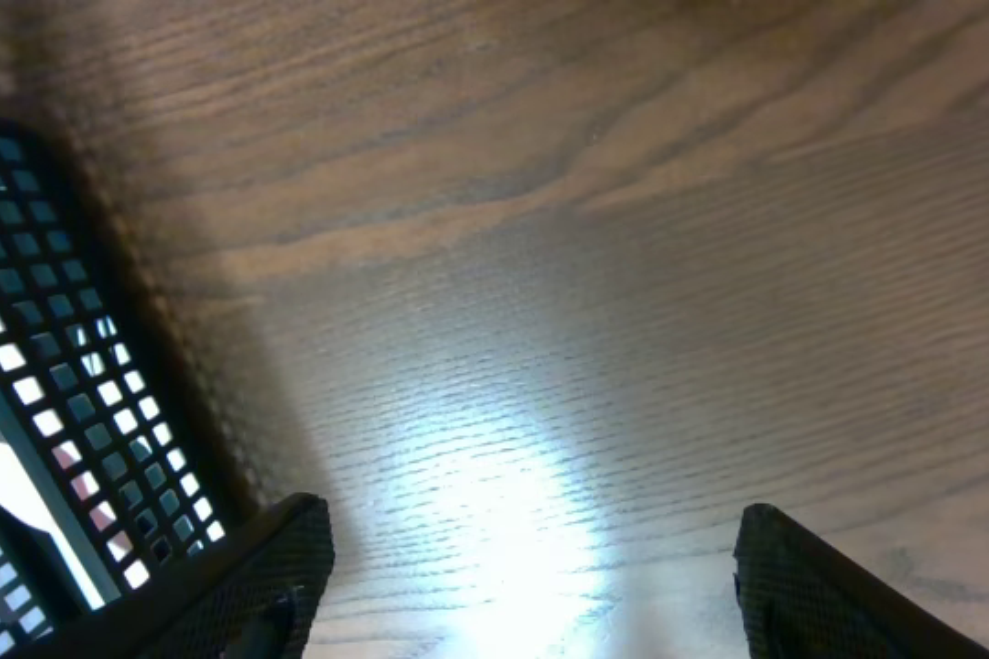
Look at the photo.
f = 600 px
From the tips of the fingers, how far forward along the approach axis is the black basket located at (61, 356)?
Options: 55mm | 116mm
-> 116mm
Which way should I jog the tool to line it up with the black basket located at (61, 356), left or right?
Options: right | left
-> left
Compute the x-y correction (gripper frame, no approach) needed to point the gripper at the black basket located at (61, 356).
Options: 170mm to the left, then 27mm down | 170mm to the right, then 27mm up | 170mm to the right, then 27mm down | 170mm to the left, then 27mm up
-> 170mm to the left, then 27mm down
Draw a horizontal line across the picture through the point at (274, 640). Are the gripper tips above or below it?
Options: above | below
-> above
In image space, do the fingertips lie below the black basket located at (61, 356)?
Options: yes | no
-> yes
